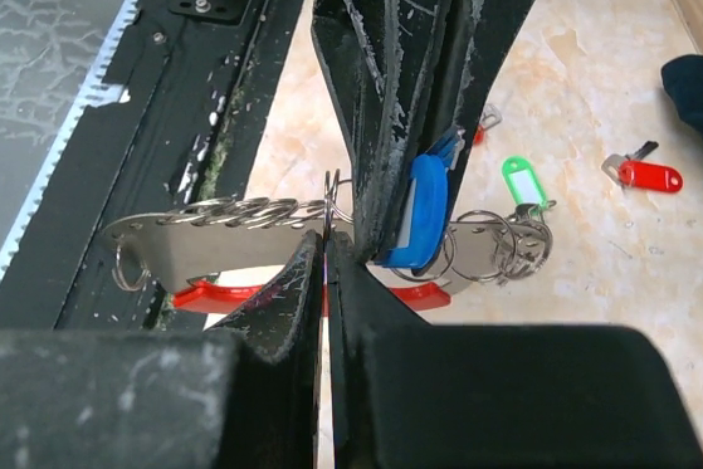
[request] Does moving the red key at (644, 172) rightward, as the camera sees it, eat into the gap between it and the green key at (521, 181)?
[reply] No.
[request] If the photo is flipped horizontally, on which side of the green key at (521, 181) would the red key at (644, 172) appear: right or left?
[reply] Left.
